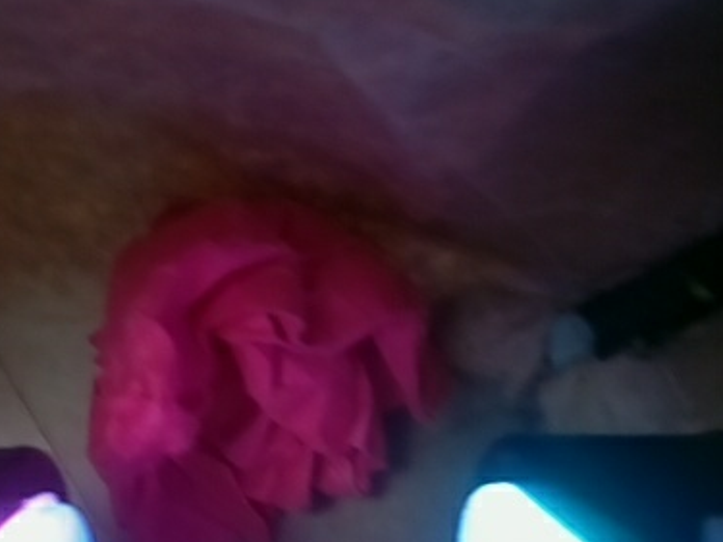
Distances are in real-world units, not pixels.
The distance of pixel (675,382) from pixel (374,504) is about 5 centimeters.
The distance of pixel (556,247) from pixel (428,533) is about 5 centimeters.
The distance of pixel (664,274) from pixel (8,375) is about 11 centimeters.
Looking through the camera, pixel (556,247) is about 9 centimeters away.
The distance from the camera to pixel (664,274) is 8 centimeters.
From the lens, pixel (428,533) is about 11 centimeters away.
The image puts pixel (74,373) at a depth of 12 centimeters.
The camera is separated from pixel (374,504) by 11 centimeters.
